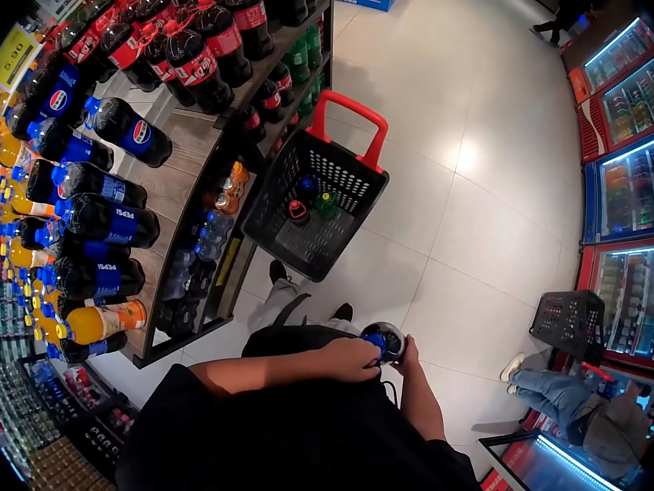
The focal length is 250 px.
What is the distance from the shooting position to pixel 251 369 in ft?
1.072

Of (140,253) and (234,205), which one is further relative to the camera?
(234,205)

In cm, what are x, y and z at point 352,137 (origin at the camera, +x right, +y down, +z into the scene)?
(16.6, -70.7, 154.2)

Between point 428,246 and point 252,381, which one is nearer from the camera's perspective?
point 252,381

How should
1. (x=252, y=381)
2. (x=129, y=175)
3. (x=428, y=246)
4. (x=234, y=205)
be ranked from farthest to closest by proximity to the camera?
(x=428, y=246), (x=234, y=205), (x=129, y=175), (x=252, y=381)

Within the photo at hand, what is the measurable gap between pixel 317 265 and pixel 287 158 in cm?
59.0

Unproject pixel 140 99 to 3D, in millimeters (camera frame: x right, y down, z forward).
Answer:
(-574, -449, 512)

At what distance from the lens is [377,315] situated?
137.5 cm

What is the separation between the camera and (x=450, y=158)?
1.431 meters

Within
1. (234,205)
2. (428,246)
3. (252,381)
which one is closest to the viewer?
(252,381)

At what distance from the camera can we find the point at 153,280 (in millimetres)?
556

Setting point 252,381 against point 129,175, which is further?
point 129,175

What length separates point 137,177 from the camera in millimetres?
579

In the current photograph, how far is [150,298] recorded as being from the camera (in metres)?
0.555

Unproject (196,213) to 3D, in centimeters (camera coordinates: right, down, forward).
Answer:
(-45.8, -11.2, 79.3)

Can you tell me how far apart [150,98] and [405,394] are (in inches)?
41.80

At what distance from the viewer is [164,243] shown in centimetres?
56.5

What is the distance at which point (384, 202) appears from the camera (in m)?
1.403

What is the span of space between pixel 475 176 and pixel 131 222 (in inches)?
71.07

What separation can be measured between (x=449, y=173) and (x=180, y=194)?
1.480m

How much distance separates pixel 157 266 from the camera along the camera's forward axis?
1.832ft

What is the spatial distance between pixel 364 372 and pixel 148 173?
76.5cm

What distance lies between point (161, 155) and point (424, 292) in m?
1.452
